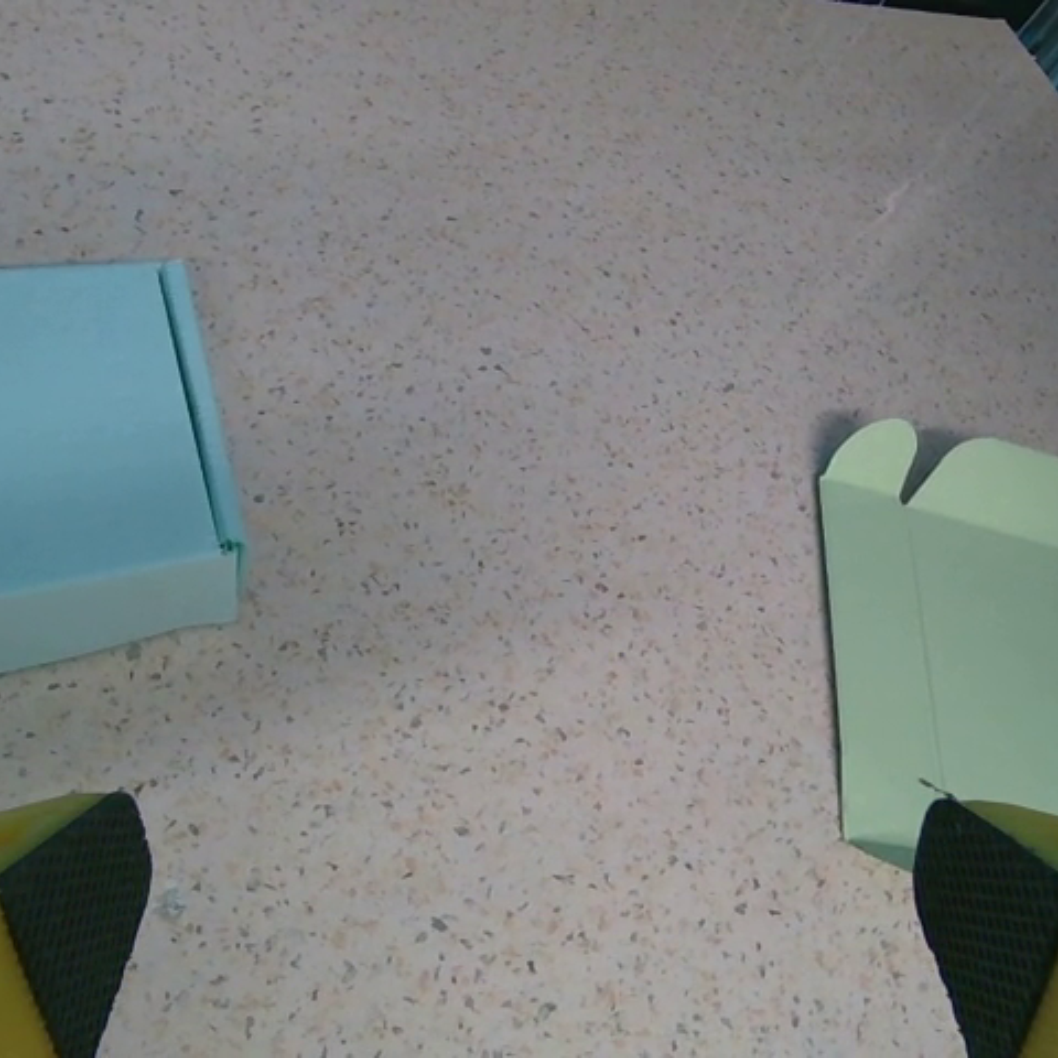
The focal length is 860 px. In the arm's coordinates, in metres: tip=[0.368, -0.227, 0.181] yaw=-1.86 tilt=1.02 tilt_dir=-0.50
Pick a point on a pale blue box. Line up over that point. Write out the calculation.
Pale blue box: at (3, 474)
Spot straight below the gripper: (334, 941)
Error right in the picture ≈ -0.103 m
Error up in the picture ≈ 0.102 m
Picture right, in the arm's axes = (cos(yaw), sin(yaw)) = (cos(-1.86), sin(-1.86)) = (-0.285, -0.958)
Picture up, in the arm's axes = (-sin(yaw), cos(yaw)) = (0.958, -0.285)
Move = error right × picture right + error up × picture up = -0.103 × (-0.285, -0.958) + 0.102 × (0.958, -0.285) = (0.127, 0.070) m
Target = tip + move = (0.368, -0.227) + (0.127, 0.070) = (0.495, -0.157) m
Distance to move = √(0.127² + 0.070²) = 0.145 m
Lined up to begin with (within 0.02 m)? 0.145 ≥ 0.02, so no
